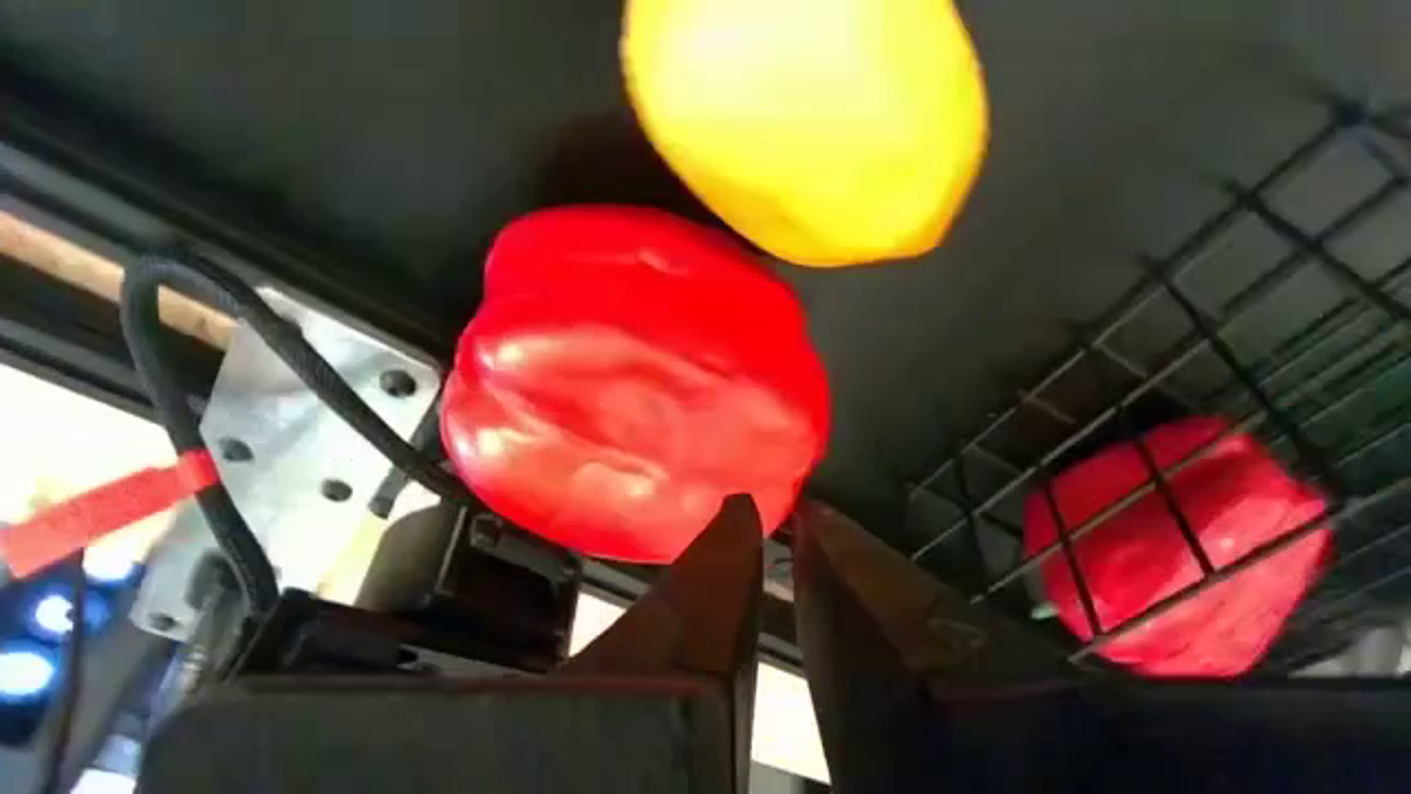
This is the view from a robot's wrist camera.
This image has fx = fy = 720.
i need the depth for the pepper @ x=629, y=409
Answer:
15.0 centimeters
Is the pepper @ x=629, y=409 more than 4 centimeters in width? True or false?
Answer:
true
